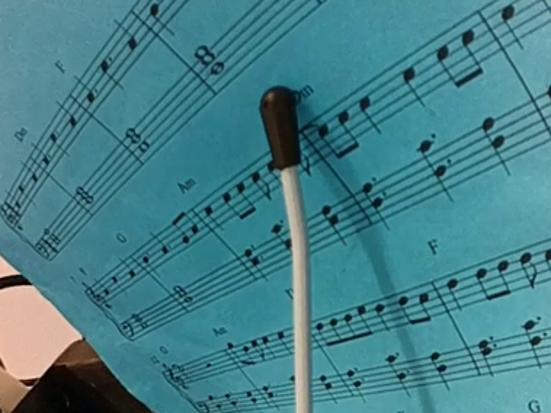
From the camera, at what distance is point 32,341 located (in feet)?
1.873

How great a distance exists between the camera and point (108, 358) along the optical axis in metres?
0.153

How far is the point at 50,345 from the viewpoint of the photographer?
22.80 inches

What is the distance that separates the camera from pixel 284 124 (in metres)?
0.082

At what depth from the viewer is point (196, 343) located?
13.2 cm

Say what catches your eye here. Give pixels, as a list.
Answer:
- wire retainer (297, 306)

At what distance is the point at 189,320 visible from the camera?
0.129m

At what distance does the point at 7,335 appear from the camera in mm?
559

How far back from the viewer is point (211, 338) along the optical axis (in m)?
0.129
